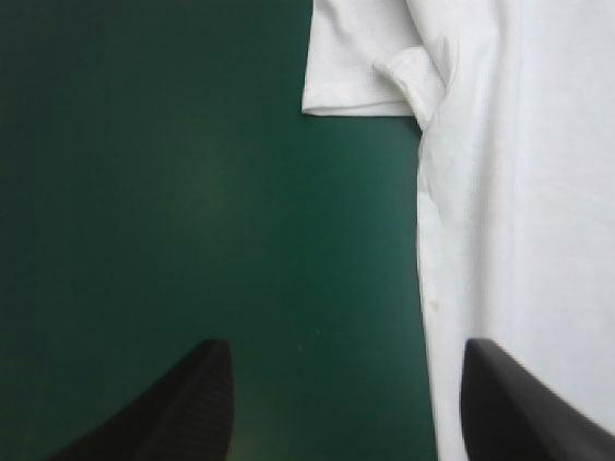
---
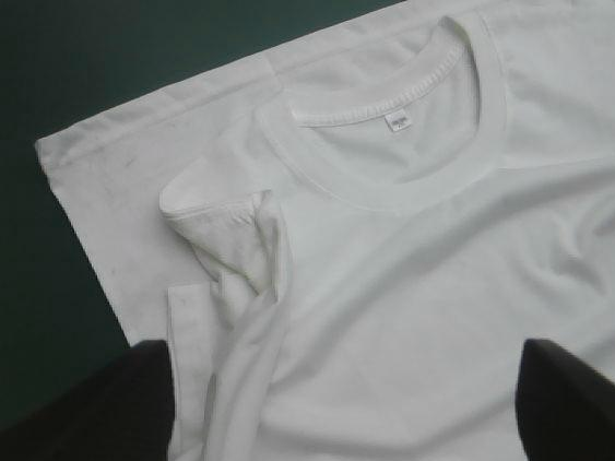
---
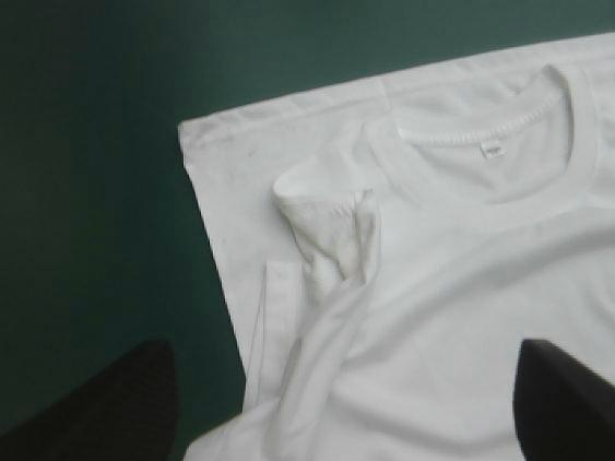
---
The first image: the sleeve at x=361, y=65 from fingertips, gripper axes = Right by 11 millimeters; up by 50 millimeters; forward by 266 millimeters
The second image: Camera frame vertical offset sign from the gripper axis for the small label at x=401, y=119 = Up
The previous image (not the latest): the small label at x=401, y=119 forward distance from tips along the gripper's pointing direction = 294 millimeters
